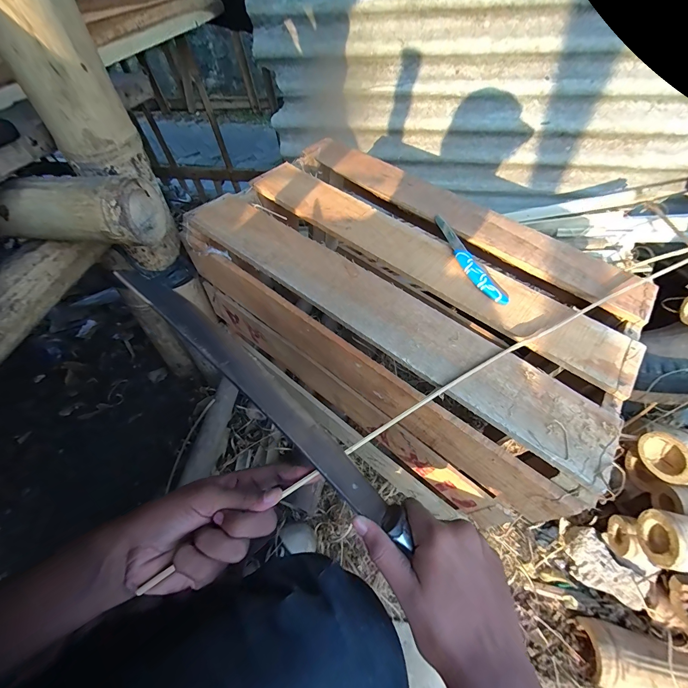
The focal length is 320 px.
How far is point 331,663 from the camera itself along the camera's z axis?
0.581 ft

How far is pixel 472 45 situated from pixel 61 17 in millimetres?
780

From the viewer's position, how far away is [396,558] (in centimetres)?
22.4

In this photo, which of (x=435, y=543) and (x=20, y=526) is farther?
(x=20, y=526)

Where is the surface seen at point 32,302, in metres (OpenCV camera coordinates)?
(-0.364, -0.048, 0.372)

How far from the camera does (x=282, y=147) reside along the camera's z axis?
92.1 centimetres

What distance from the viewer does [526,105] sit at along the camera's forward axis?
765 millimetres

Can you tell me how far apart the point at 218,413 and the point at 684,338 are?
2.912ft

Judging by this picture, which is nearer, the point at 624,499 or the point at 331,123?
the point at 624,499

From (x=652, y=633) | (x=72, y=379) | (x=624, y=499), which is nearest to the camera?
(x=652, y=633)

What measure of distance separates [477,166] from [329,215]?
2.052 ft

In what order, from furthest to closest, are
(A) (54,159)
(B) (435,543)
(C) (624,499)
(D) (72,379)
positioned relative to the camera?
(D) (72,379) > (C) (624,499) > (A) (54,159) > (B) (435,543)

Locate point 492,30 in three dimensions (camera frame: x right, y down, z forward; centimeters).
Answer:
(32.3, -68.1, 69.3)

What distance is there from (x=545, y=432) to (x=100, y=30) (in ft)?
2.88

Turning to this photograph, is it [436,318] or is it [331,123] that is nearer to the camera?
[436,318]

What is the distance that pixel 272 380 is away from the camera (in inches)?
10.91

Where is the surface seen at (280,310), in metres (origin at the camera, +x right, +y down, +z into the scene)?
(-0.086, -0.045, 0.427)

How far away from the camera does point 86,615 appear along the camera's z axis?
23.9 centimetres

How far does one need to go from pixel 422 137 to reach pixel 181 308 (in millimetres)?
862

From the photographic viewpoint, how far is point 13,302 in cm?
35.8

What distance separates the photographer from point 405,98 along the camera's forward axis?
2.637ft

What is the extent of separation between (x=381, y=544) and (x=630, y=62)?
104.6cm

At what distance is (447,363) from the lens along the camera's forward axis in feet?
1.12
